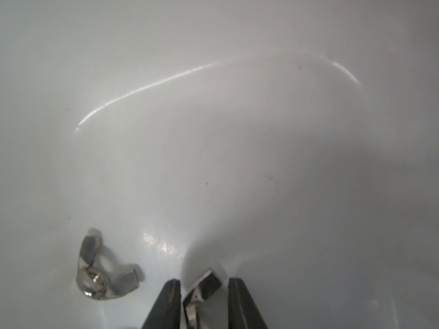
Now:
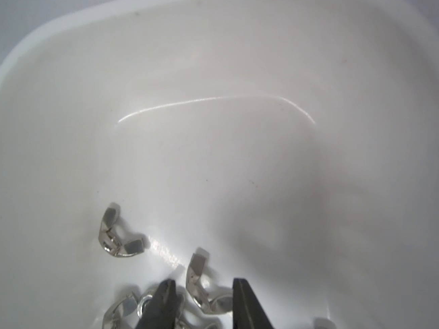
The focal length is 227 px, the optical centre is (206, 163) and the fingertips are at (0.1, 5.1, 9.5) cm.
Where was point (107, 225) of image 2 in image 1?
[86, 260]
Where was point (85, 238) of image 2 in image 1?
[60, 281]
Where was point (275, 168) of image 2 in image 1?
[297, 151]
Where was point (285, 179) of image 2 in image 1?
[312, 165]
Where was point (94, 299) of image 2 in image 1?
out of view
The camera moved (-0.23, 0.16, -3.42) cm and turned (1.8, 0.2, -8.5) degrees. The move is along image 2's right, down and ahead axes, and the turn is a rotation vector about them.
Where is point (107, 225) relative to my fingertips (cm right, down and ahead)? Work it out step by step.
In image 1: (86, 260)
Lens distortion: small
With the camera's turn undone = (86, 260) rotated by (-1.8, -0.2, 8.5) degrees = (70, 249)
Shift in x = 70 - 107 = -37 px
Pixels from centre = 70 - 206 = -136 px
Depth = (focal length × move right - pixels from centre × move ahead) / shift = (227 × (-0.23) - (-136) × (-3.42)) / (-37) = (-52.21 - 465.12) / (-37) = -517.33 / (-37) = 14.0 cm
Right of the camera ≈ -6.1 cm
Down from the camera ≈ 3.6 cm
From the fingertips = (right, down, depth) - fingertips = (-6.1, 3.6, 14.0) - (0.1, 5.1, 9.5) = (-6.2, -1.5, 4.5) cm
Would closing now pinch that exact spot? no
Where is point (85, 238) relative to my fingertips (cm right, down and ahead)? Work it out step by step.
In image 1: (60, 281)
Lens distortion: small
With the camera's turn undone = (60, 281) rotated by (-1.8, -0.2, 8.5) degrees = (40, 267)
Shift in x = 40 - 85 = -45 px
Pixels from centre = 40 - 206 = -166 px
Depth = (focal length × move right - pixels from centre × move ahead) / shift = (227 × (-0.23) - (-166) × (-3.42)) / (-45) = (-52.21 - 567.72) / (-45) = -619.93 / (-45) = 13.8 cm
Right of the camera ≈ -7.4 cm
Down from the camera ≈ 4.3 cm
From the fingertips = (right, down, depth) - fingertips = (-7.4, 4.3, 13.8) - (0.1, 5.1, 9.5) = (-7.5, -0.8, 4.3) cm
Would closing now pinch that exact spot? no
